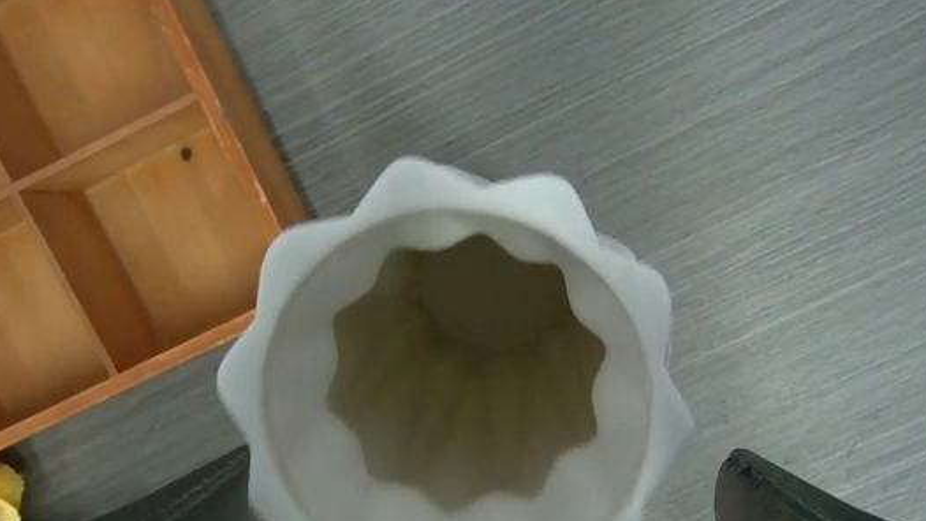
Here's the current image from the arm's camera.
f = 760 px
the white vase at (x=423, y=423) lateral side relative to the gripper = left
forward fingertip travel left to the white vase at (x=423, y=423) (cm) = 1.0
